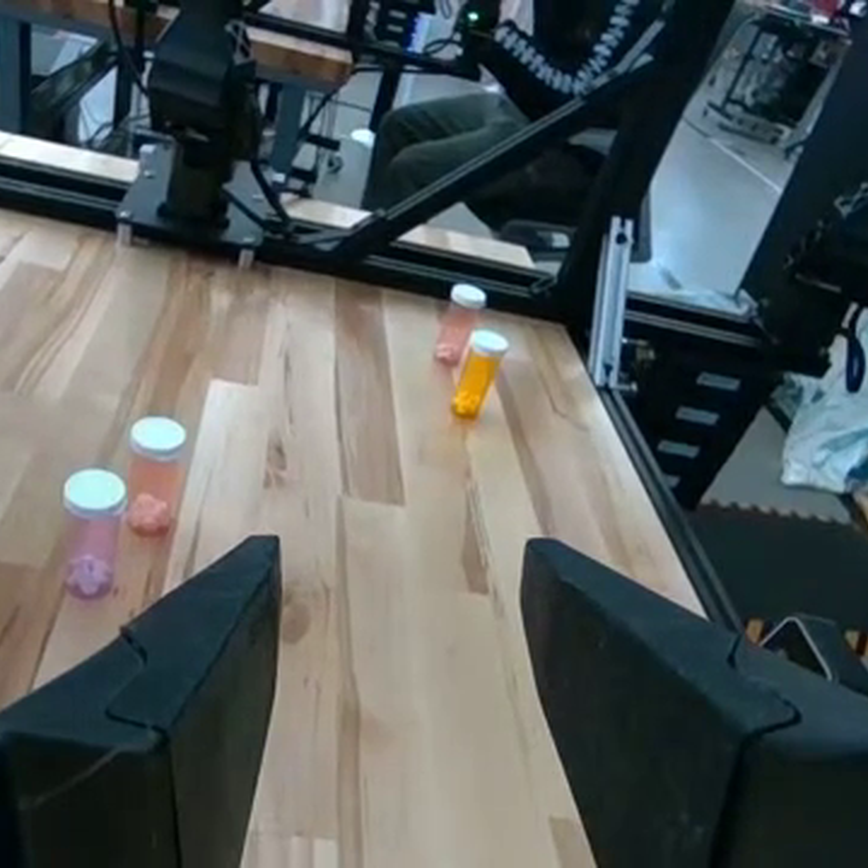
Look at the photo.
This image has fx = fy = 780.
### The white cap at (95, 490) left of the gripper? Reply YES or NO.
YES

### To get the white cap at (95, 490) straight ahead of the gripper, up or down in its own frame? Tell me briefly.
You'd move down.

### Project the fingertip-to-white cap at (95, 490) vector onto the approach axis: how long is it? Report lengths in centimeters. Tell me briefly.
I'd say 21.8 centimetres.

